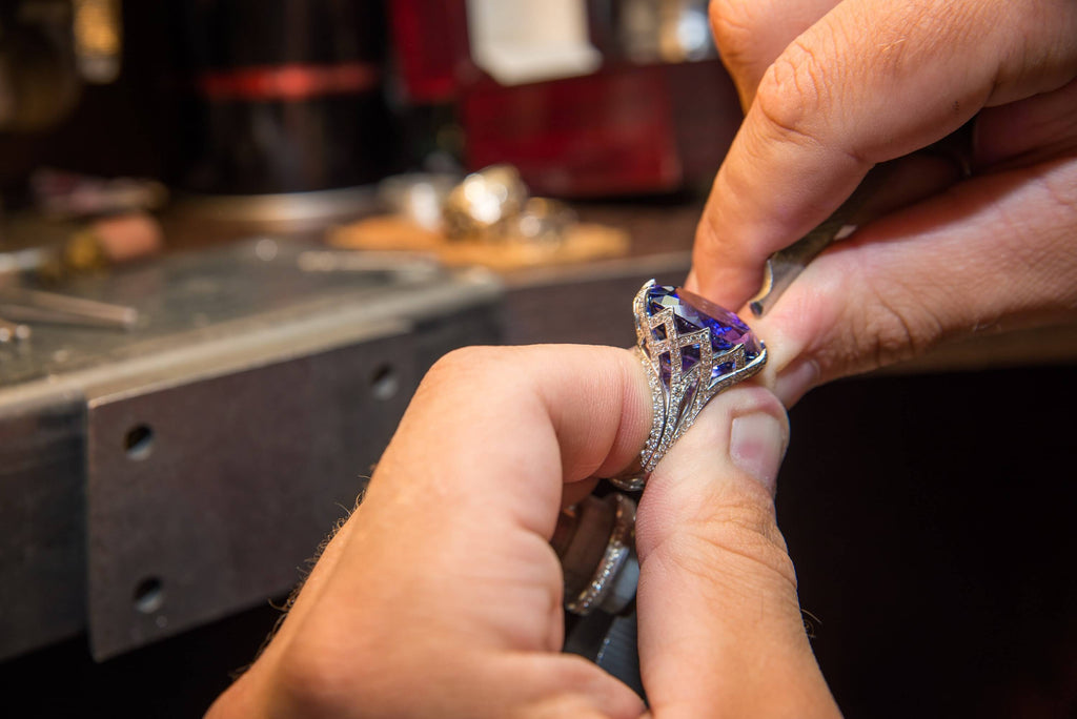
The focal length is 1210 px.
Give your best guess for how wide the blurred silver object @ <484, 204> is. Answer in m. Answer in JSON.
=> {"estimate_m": 0.029}
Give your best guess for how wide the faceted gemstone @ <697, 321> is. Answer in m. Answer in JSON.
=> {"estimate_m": 0.014}
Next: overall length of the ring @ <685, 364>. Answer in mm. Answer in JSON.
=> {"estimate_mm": 29}
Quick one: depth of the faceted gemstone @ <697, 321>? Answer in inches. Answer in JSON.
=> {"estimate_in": 7.0}
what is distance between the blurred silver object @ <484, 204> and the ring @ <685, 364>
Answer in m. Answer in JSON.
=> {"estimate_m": 0.210}
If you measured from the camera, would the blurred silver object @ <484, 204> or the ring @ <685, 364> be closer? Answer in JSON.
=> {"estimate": "ring"}
